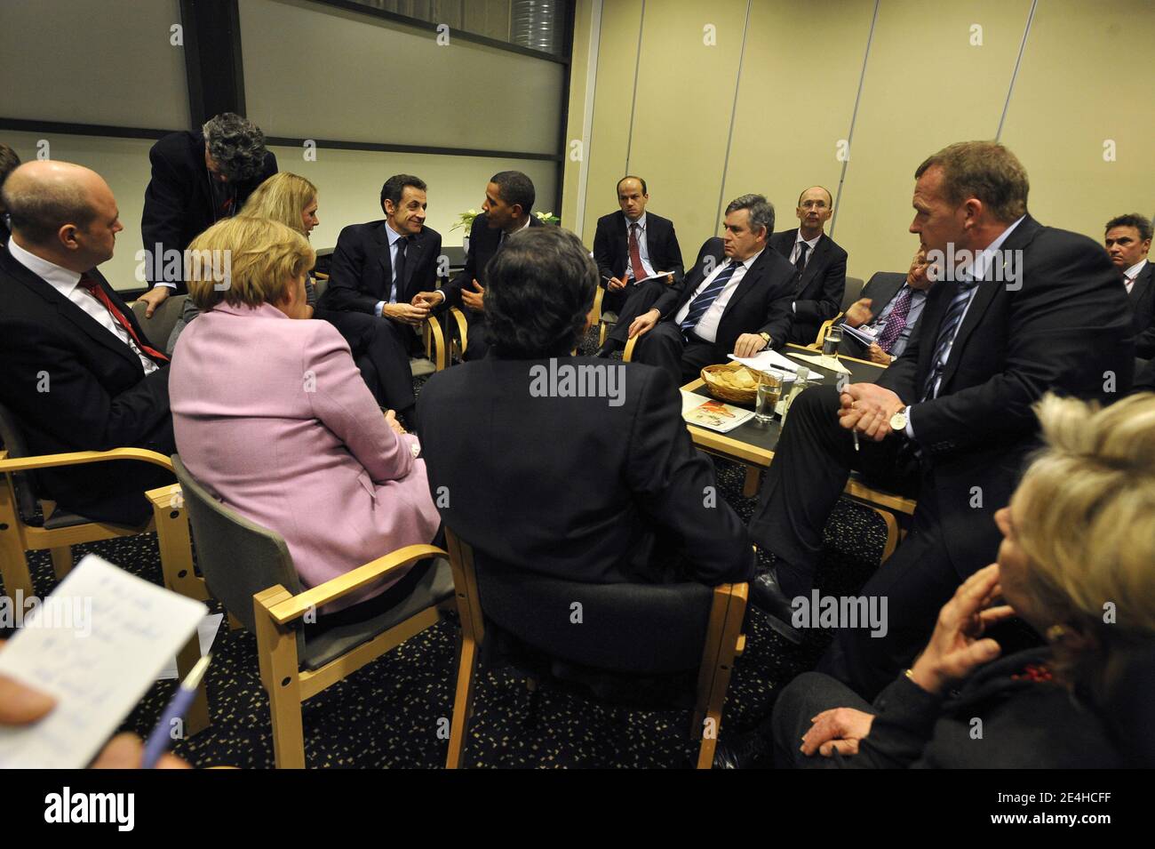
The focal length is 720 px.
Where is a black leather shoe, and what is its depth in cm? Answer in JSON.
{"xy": [774, 604], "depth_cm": 172.2}
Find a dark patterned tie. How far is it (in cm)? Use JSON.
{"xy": [947, 335], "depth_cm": 159.4}
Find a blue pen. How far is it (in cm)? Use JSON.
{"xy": [173, 713], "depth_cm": 62.5}
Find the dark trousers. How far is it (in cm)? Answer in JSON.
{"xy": [805, 522], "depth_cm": 165.1}
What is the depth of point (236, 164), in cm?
228.7
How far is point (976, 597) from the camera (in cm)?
94.3
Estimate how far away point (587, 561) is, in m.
1.087
